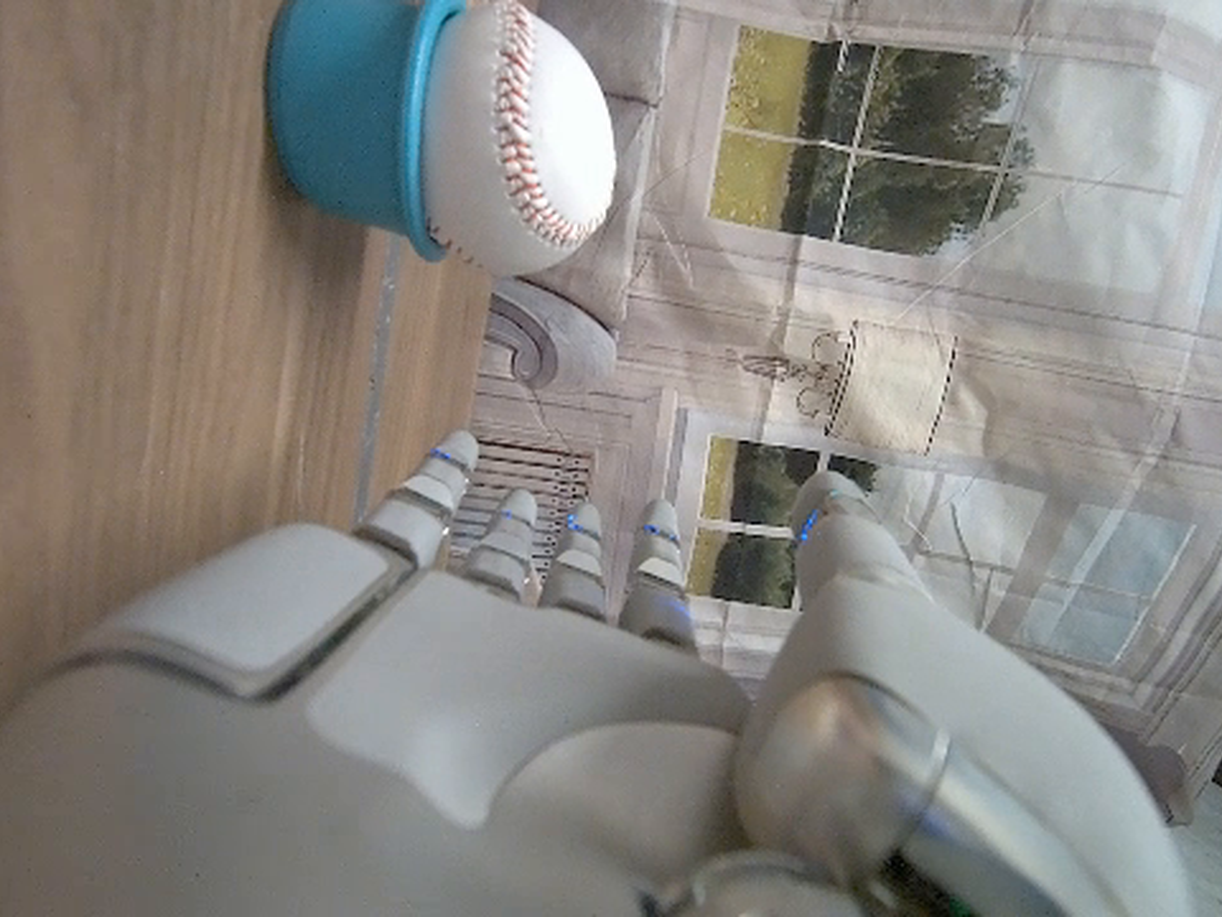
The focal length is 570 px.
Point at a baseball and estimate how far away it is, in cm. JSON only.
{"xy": [515, 115], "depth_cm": 15.5}
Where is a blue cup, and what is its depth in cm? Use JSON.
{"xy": [352, 47], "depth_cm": 15.6}
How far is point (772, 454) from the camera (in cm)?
59.9
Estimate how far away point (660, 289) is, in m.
0.56
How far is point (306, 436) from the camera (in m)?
0.22
